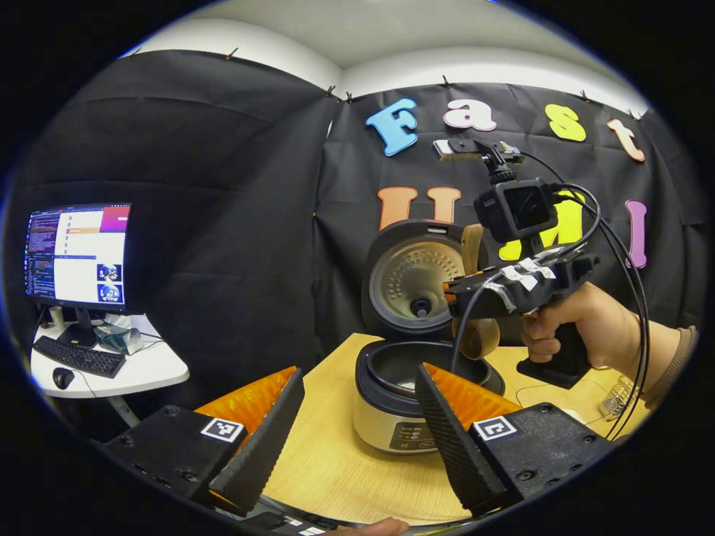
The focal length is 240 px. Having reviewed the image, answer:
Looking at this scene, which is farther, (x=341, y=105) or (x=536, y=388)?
(x=341, y=105)

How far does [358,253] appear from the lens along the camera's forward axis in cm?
91.1

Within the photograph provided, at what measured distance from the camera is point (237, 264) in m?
0.764

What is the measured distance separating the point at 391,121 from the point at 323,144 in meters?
0.343

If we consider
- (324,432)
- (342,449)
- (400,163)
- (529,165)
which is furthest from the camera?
(400,163)

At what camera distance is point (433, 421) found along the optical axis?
3.66 inches

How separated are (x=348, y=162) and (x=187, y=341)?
1.041m

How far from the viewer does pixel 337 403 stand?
399mm

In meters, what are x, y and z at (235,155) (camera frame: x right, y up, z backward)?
(-0.447, 0.464, -0.688)

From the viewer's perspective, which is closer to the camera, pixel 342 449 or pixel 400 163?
pixel 342 449

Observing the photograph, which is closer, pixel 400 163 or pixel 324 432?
pixel 324 432

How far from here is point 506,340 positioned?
689 millimetres

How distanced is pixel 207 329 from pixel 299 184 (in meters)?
0.744

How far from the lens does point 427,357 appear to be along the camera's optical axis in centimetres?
39.6

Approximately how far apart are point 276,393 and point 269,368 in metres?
0.905

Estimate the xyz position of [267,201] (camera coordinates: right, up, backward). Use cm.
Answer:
(-34.4, 28.9, -82.5)

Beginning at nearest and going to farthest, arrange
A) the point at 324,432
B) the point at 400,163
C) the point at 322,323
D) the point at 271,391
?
the point at 271,391 < the point at 324,432 < the point at 400,163 < the point at 322,323

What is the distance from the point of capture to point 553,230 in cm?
58.4

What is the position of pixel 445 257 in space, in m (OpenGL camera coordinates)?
(0.144, 0.019, -0.369)

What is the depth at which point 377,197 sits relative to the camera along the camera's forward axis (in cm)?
90.9

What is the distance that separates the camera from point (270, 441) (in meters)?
0.070

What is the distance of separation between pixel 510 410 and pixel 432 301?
1.109 feet

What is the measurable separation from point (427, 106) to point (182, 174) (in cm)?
104.4
